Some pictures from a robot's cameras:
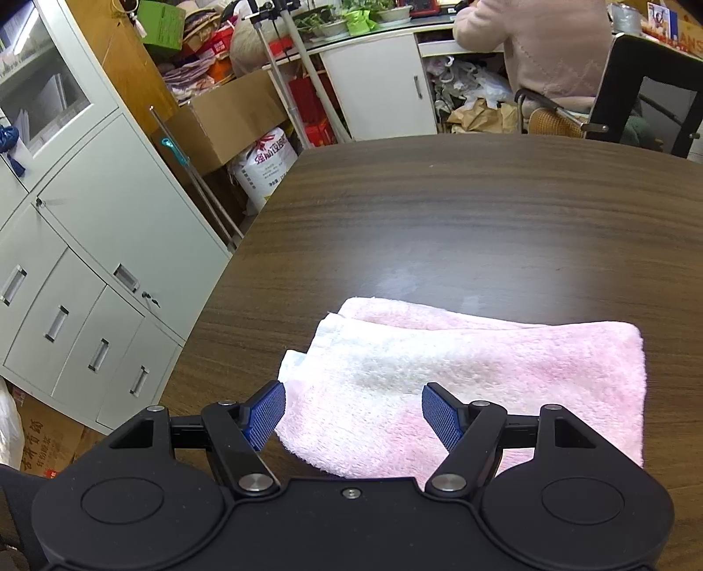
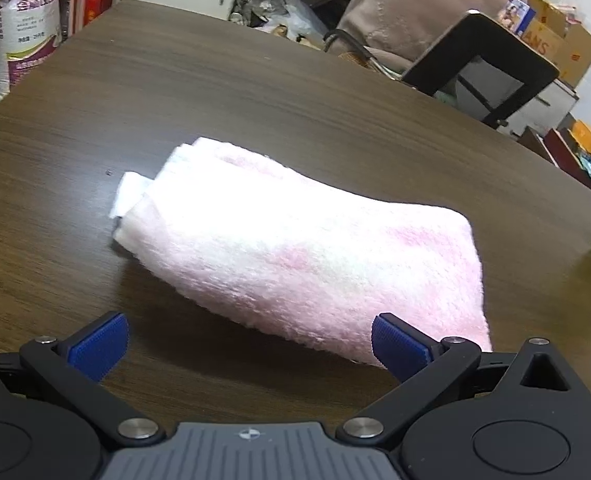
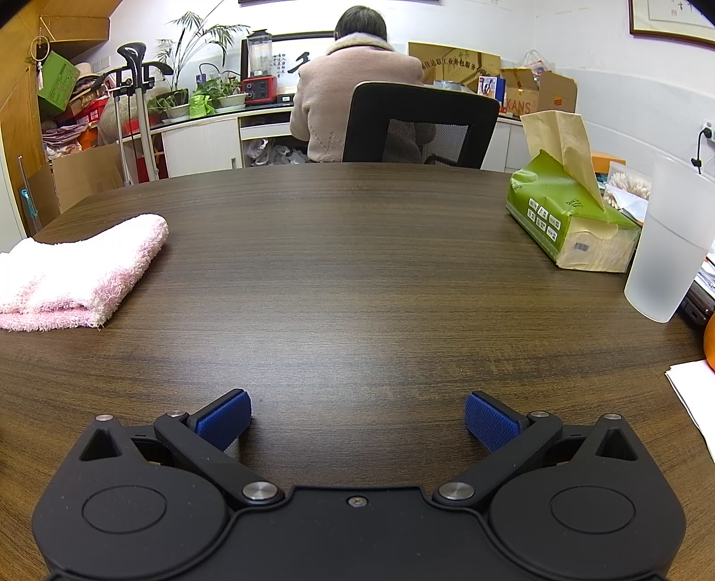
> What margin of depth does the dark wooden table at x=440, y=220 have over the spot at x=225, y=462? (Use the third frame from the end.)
26.3 cm
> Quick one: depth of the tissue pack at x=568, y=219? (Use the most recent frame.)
24.1 cm
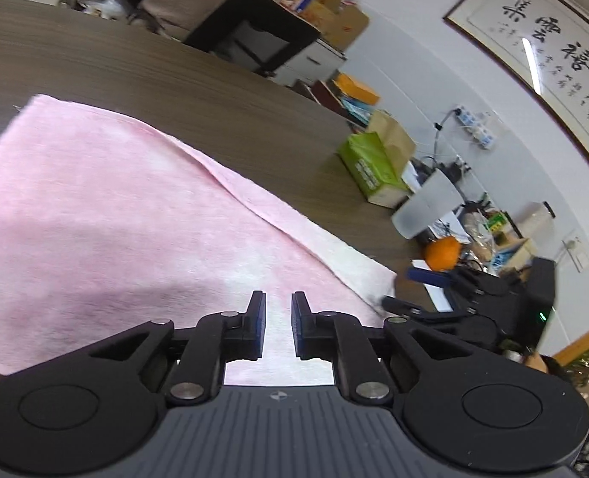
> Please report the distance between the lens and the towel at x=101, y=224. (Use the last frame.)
20.6 cm
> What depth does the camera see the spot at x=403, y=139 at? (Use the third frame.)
83.2 cm
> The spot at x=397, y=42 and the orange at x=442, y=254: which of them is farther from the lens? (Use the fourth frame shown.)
the spot at x=397, y=42
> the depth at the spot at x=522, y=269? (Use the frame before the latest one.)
26.7 cm
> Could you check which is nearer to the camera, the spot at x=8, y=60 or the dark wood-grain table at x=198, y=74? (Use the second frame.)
the dark wood-grain table at x=198, y=74
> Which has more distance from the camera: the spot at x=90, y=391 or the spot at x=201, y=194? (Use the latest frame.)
the spot at x=201, y=194
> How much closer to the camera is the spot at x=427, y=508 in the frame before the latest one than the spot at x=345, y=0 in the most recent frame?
153.5 cm
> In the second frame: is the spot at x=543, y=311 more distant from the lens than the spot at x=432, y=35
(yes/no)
no
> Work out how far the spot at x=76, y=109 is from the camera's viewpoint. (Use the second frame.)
27.2 cm
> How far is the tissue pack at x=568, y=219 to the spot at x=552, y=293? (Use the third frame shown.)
7.0 cm
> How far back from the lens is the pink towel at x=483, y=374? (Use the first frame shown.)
19.4 cm
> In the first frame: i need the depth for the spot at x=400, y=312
24.7 cm
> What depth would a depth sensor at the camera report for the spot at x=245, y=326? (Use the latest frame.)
10.0 cm
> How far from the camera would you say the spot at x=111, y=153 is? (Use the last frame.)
24.9 cm
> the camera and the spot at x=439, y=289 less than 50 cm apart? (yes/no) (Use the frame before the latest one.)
yes
